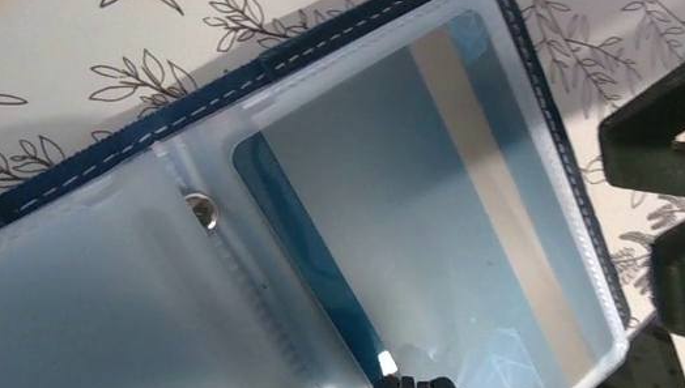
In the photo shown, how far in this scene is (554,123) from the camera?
130mm

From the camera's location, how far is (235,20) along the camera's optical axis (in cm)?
10.0

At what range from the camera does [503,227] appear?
0.372 feet

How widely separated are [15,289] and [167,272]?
0.067ft

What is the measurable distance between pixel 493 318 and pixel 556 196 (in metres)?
0.03

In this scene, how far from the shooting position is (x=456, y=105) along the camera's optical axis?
0.11 metres

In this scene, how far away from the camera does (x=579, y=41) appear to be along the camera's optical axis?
0.13 m

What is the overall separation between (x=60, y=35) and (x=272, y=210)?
41 millimetres

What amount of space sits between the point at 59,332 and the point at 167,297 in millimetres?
15

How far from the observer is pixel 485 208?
11.2 centimetres

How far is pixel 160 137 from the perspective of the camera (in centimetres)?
9.3

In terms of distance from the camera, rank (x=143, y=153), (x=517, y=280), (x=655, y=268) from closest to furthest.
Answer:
(x=655, y=268) → (x=143, y=153) → (x=517, y=280)

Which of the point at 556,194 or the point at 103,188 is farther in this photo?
the point at 556,194

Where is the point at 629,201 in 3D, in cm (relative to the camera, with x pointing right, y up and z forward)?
(7.8, -0.2, 14.5)

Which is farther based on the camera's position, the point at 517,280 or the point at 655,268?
the point at 517,280

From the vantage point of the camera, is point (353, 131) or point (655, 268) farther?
point (353, 131)

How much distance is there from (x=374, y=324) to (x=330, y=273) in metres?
0.01

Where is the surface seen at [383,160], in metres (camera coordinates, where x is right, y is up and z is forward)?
(0.008, 0.006, 0.105)

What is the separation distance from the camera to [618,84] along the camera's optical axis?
0.462 ft

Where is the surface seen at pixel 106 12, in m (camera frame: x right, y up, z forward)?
(-0.036, 0.028, 0.092)

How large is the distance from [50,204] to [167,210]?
0.63 inches

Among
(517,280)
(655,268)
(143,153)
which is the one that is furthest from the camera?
(517,280)

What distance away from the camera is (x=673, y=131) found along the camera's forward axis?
0.11 metres
